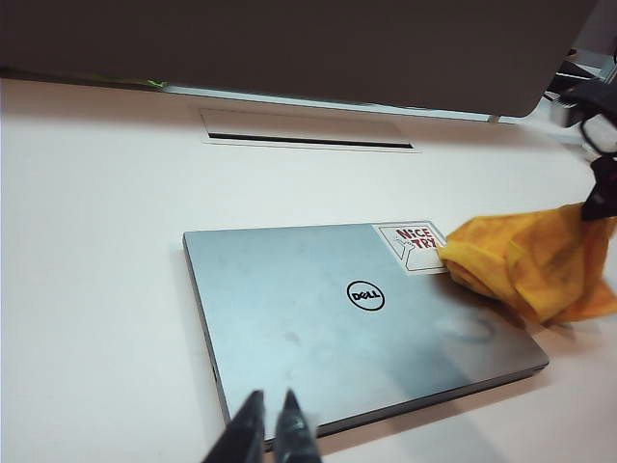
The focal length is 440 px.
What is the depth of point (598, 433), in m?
0.411
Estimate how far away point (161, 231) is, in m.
0.467
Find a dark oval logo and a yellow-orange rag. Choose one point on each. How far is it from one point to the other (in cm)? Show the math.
Dark oval logo: pixel (364, 294), depth ~ 44.4 cm
Yellow-orange rag: pixel (536, 260), depth ~ 48.3 cm
Gap across the image ~ 19.5 cm
Depth gap = 48.3 - 44.4 = 3.9 cm
Total distance = sqrt(gap across the image**2 + depth gap**2) = sqrt(19.5**2 + 3.9**2) = 19.9 cm
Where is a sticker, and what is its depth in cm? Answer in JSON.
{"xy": [415, 241], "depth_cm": 54.2}
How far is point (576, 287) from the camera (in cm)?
48.1
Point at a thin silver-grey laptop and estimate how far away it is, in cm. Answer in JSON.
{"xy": [341, 313], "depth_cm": 41.6}
